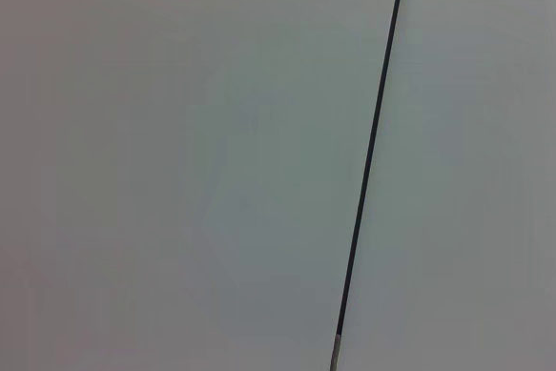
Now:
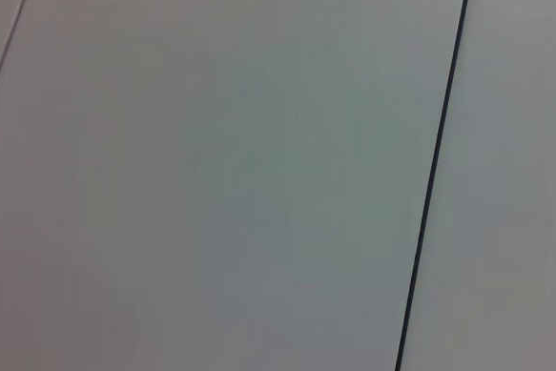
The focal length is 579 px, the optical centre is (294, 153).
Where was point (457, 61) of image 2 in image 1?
[399, 3]
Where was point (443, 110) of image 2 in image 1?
[386, 55]
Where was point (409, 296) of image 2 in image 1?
[352, 249]
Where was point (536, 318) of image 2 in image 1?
[480, 265]
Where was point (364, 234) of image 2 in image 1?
[304, 187]
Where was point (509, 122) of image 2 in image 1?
[453, 66]
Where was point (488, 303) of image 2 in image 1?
[432, 253]
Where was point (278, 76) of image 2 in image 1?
[208, 22]
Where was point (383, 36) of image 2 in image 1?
out of view
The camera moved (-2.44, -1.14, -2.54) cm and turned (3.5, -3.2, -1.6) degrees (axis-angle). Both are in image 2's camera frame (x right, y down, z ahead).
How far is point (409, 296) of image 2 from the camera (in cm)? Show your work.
Match in image 1: (352, 249)
Lens distortion: small
With the camera's turn undone = (352, 249) rotated by (-3.5, 3.2, 1.6) degrees = (383, 289)
Disparity in x = 383 − 409 = -26 px
Pixels from centre = 383 − 294 = 89 px
Depth = (focal length × move right − pixels from centre × move ahead) ÷ disparity = (579 × (-2.44) − 89 × (-2.54)) ÷ (-26) = (-1412.76 − (-226.06)) ÷ (-26) = -1186.7 ÷ (-26) = 45.6 cm
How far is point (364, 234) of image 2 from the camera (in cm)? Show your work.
Match in image 1: (304, 187)
Lens distortion: small
With the camera's turn undone = (304, 187) rotated by (-3.5, 3.2, 1.6) degrees = (335, 224)
Disparity in x = 335 − 364 = -29 px
Pixels from centre = 335 − 294 = 41 px
Depth = (focal length × move right − pixels from centre × move ahead) ÷ disparity = (579 × (-2.44) − 41 × (-2.54)) ÷ (-29) = (-1412.76 − (-104.14)) ÷ (-29) = -1308.62 ÷ (-29) = 45.1 cm
